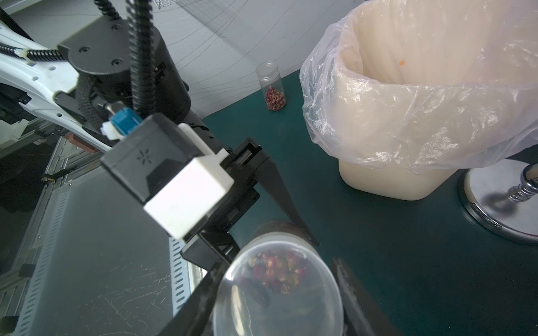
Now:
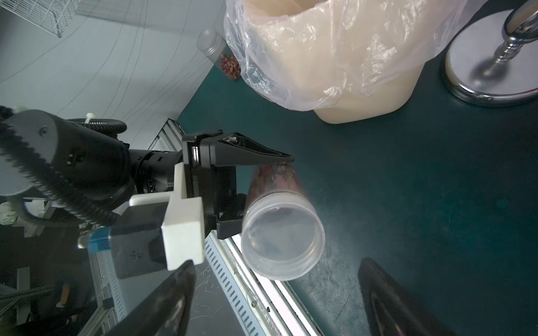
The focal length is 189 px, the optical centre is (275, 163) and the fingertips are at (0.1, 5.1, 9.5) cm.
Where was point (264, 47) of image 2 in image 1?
[344, 94]
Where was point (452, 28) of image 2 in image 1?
[505, 152]
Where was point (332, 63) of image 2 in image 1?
[396, 133]
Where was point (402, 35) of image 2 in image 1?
[468, 137]
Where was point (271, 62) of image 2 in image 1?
[342, 109]
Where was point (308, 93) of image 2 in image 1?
[360, 148]
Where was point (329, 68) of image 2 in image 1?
[392, 136]
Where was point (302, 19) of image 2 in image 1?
[389, 89]
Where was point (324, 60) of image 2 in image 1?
[393, 127]
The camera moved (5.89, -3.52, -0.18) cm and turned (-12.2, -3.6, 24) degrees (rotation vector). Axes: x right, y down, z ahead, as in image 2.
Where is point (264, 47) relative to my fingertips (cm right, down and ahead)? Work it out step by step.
Same point in image 1: (344, 94)
Lens distortion: small
Corrected for the turn = (344, 94) rotated by (12.2, 3.6, -24) degrees = (319, 13)
Disparity in x = 319 - 264 = 55 px
Pixels from centre = 319 - 275 = 44 px
Depth = (focal length × move right - pixels from centre × move ahead) / disparity = (189 × 5.89 - 44 × (-0.18)) / 55 = (1113.21 - (-7.92)) / 55 = 1121.13 / 55 = 20.4 cm
Right of the camera ≈ -1.2 cm
Down from the camera ≈ -11.7 cm
From the fingertips = (right, down, depth) - fingertips = (-1.2, -11.7, 20.4) - (0.1, 5.1, 9.5) = (-1.3, -16.8, 10.9) cm
Between the fingers? no
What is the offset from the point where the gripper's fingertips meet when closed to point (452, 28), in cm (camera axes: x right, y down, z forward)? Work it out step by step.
Same point in image 1: (505, 152)
Lens distortion: small
Corrected for the turn = (505, 152) rotated by (12.2, 3.6, -24) degrees = (524, -7)
Disparity in x = 524 - 452 = 72 px
Pixels from centre = 524 - 275 = 249 px
Depth = (focal length × move right - pixels from centre × move ahead) / disparity = (189 × 5.89 - 249 × (-0.18)) / 72 = (1113.21 - (-44.82)) / 72 = 1158.03 / 72 = 16.1 cm
Right of the camera ≈ 15.2 cm
Down from the camera ≈ -10.8 cm
From the fingertips = (right, down, depth) - fingertips = (15.2, -10.8, 16.1) - (0.1, 5.1, 9.5) = (15.1, -15.9, 6.6) cm
Between the fingers? no
